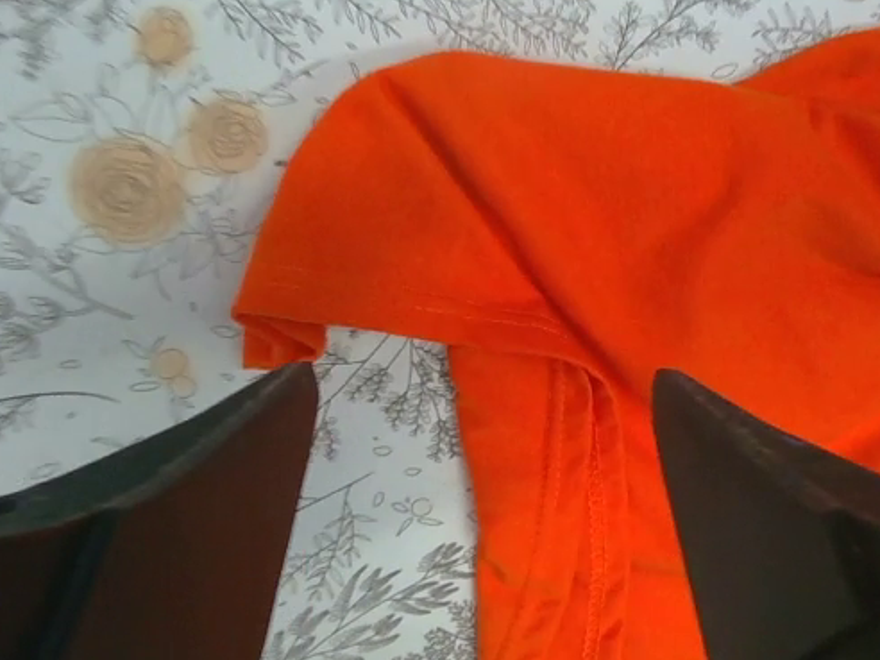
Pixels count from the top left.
The axial distance from the jaws to the cloth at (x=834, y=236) is 11.2 cm.
Centering the tool tip on the cloth calls for a sideways translation of 13.6 cm right.
